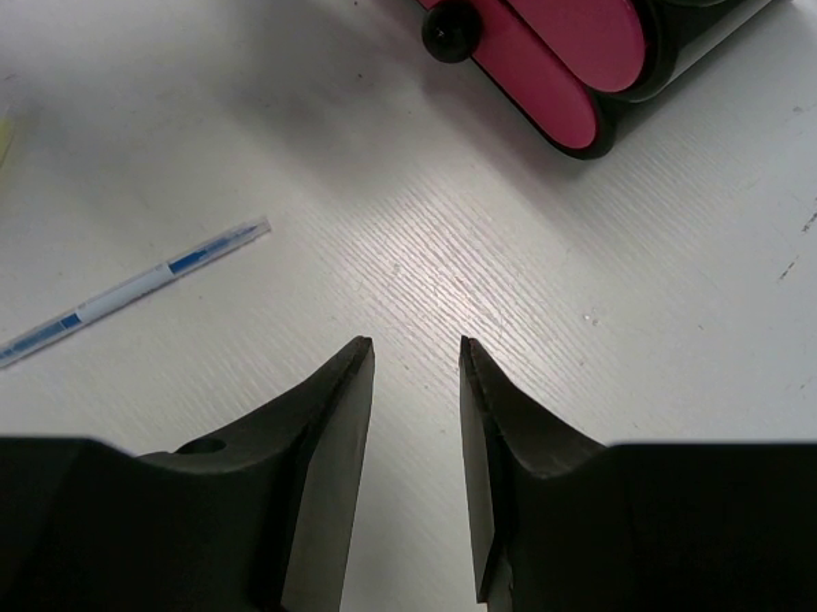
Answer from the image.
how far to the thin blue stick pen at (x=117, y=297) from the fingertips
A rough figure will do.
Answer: Roughly 191 millimetres.
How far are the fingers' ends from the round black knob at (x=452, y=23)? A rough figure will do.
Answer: Roughly 185 millimetres.
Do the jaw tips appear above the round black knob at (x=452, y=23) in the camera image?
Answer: No.
